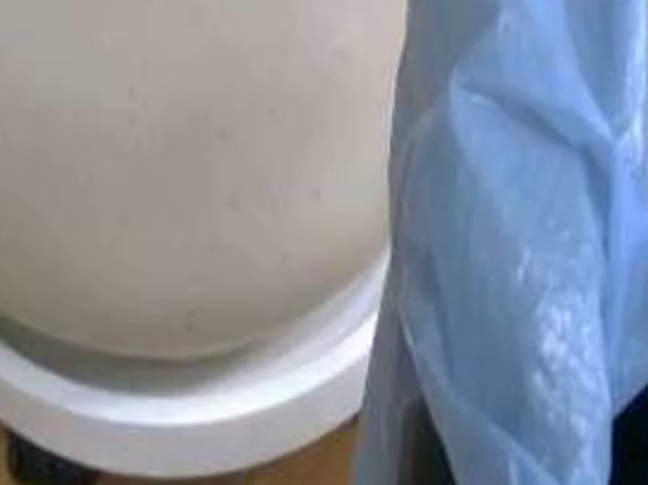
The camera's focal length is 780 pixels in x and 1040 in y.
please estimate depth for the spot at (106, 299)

Somewhere near 16.5 inches.

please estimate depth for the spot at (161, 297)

Somewhere near 16.4 inches.

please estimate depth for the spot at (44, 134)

Somewhere near 14.0 inches.

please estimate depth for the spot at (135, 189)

Somewhere near 14.7 inches.

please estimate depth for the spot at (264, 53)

Somewhere near 13.6 inches.

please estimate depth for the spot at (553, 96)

Somewhere near 3.9 inches.

